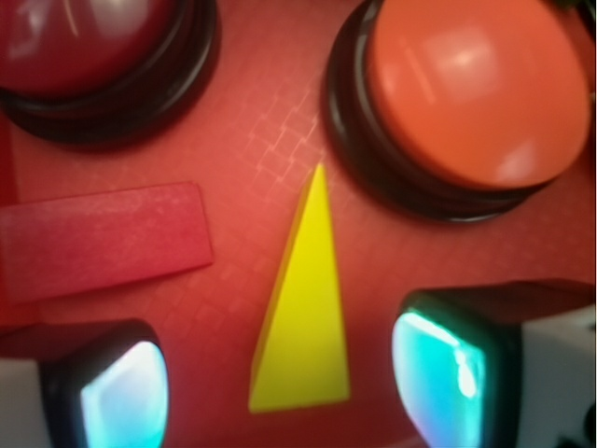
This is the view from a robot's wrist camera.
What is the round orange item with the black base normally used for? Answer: Being pressed as a push button
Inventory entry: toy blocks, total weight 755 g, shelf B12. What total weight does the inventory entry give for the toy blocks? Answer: The entry gives a total weight of 755 g.
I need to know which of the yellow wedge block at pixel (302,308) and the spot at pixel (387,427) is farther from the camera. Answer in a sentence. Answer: The spot at pixel (387,427) sits farther back.
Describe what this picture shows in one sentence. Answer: A yellow wedge and a red block lie on a red textured surface near a red and an orange domed push button, with two glowing gripper fingertips at the bottom.
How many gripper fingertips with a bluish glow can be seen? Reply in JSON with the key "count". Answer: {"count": 2}
